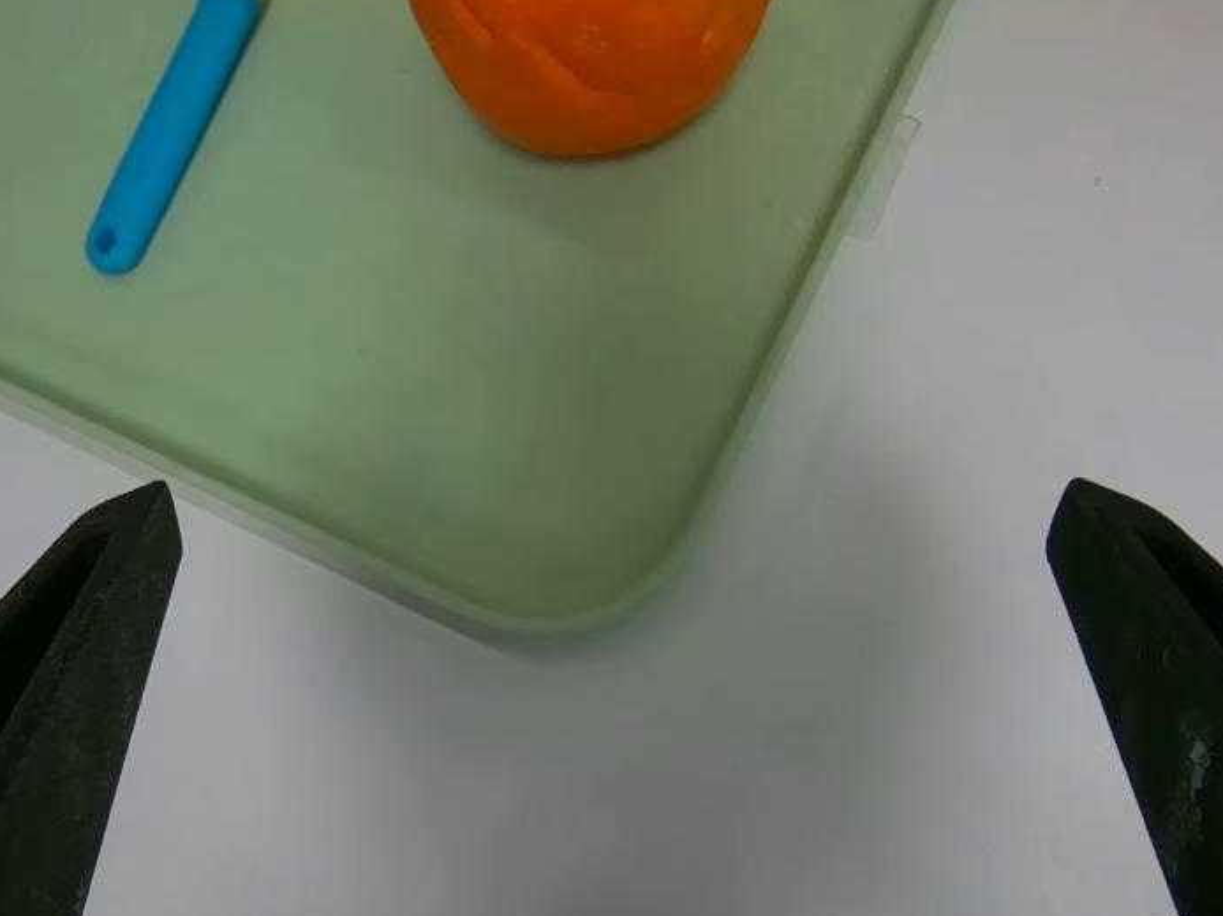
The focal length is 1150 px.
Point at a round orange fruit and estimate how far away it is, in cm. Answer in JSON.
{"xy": [585, 32], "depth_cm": 20.1}
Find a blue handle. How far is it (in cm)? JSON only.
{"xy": [166, 122], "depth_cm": 27.0}
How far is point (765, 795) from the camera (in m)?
0.221
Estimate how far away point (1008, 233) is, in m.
0.237
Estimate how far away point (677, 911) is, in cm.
21.9
